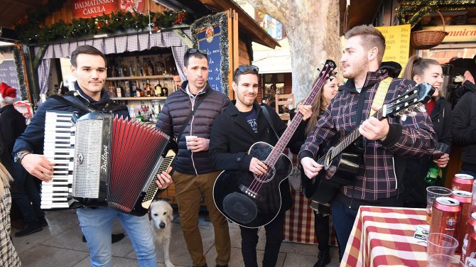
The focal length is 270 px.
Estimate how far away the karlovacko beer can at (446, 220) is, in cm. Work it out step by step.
Edge pixels: (448, 196), (443, 233)
True span ≈ 15.7 cm
Apparent span = √((448 - 443)² + (233 - 196)²) = 37 px
Depth = focal length · true span / apparent span = 270 · 15.7 / 37 = 114.6 cm
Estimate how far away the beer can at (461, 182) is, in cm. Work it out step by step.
Edge pixels: (451, 182), (473, 182)
True span ≈ 10.4 cm
Apparent span = 473 - 451 = 22 px
Depth = focal length · true span / apparent span = 270 · 10.4 / 22 = 127.6 cm
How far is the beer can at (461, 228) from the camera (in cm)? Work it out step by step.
Edge pixels: (460, 190), (460, 252)
True span ≈ 27.2 cm
Apparent span = 252 - 190 = 62 px
Depth = focal length · true span / apparent span = 270 · 27.2 / 62 = 118.5 cm
